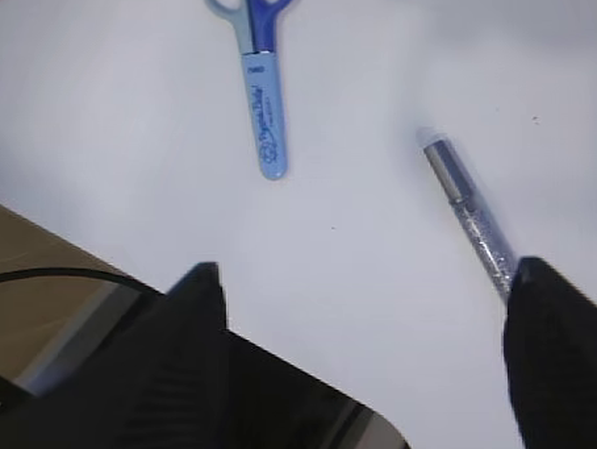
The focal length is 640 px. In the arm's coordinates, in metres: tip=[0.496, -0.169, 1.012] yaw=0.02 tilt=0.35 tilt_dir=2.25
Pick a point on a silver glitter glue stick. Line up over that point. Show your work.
Silver glitter glue stick: pixel (492, 249)
Spot straight below the gripper: (446, 131)
Error right in the picture ≈ 0.025 m
Error up in the picture ≈ -0.057 m
Picture right, in the arm's axes = (cos(yaw), sin(yaw)) = (cos(0.02), sin(0.02)) = (1.000, 0.020)
Picture up, in the arm's axes = (-sin(yaw), cos(yaw)) = (-0.020, 1.000)
Move = error right · picture right + error up · picture up = 0.025 · (1.000, 0.020) + (-0.057) · (-0.020, 1.000) = (0.026, -0.057) m
Target = tip + move = (0.496, -0.169) + (0.026, -0.057) = (0.522, -0.226) m
Length of the move = √(0.026² + (-0.057)²) = 0.063 m
Already lined up (within 0.02 m)? 0.063 ≥ 0.02, so no
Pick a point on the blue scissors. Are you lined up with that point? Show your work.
Blue scissors: pixel (253, 19)
Spot straight below the gripper: (446, 131)
Error right in the picture ≈ -0.103 m
Error up in the picture ≈ 0.058 m
Picture right, in the arm's axes = (cos(yaw), sin(yaw)) = (cos(0.02), sin(0.02)) = (1.000, 0.020)
Picture up, in the arm's axes = (-sin(yaw), cos(yaw)) = (-0.020, 1.000)
Move = error right · picture right + error up · picture up = -0.103 · (1.000, 0.020) + 0.058 · (-0.020, 1.000) = (-0.104, 0.056) m
Target = tip + move = (0.496, -0.169) + (-0.104, 0.056) = (0.392, -0.113) m
Length of the move = √((-0.104)² + 0.056²) = 0.118 m
Lined up (within 0.02 m)? 0.118 ≥ 0.02, so no
